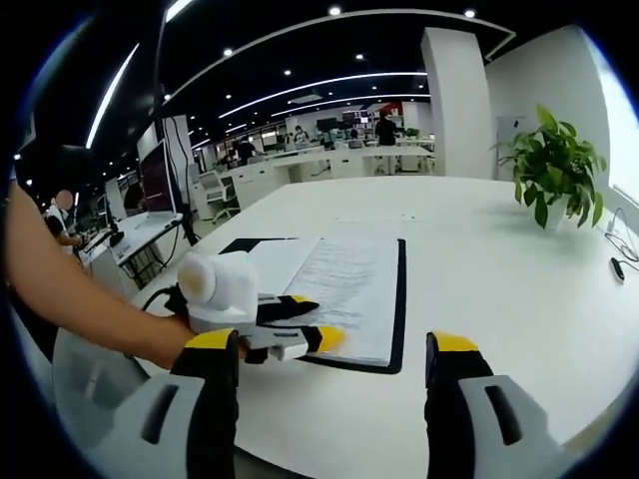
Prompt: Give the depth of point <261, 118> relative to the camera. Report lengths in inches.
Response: 204.6 in

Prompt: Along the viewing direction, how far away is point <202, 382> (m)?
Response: 0.079 m

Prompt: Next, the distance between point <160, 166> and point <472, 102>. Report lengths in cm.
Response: 304.2 cm

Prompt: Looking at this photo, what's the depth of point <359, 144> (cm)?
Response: 352.6 cm

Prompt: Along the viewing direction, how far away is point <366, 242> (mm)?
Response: 456 mm

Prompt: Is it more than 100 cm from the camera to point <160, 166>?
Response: no

